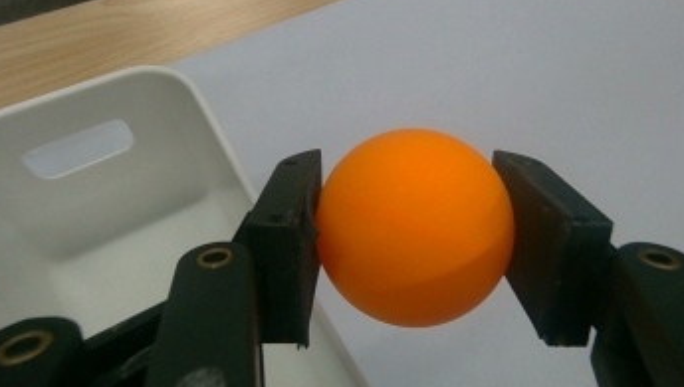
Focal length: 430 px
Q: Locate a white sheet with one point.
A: x=585, y=70
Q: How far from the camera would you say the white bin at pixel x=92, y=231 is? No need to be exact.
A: Approx. 0.22 meters
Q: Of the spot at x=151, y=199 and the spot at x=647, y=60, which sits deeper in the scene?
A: The spot at x=647, y=60
